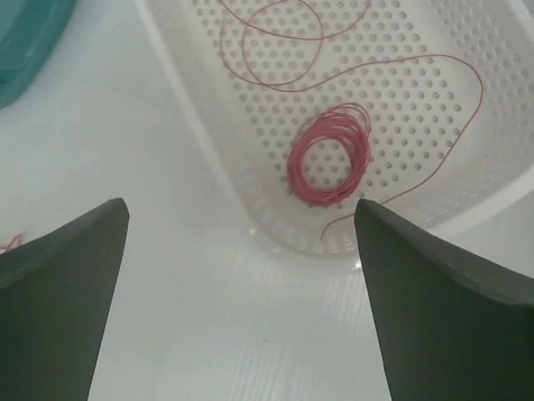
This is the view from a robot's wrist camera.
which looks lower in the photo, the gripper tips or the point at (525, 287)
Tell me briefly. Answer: The point at (525, 287) is lower in the photo.
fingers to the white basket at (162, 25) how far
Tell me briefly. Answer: approx 24.5 cm
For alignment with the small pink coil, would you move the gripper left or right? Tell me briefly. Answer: Right, judging by the image.
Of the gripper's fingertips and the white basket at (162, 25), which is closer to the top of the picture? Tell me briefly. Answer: The white basket at (162, 25) is closer to the top edge than the gripper's fingertips.
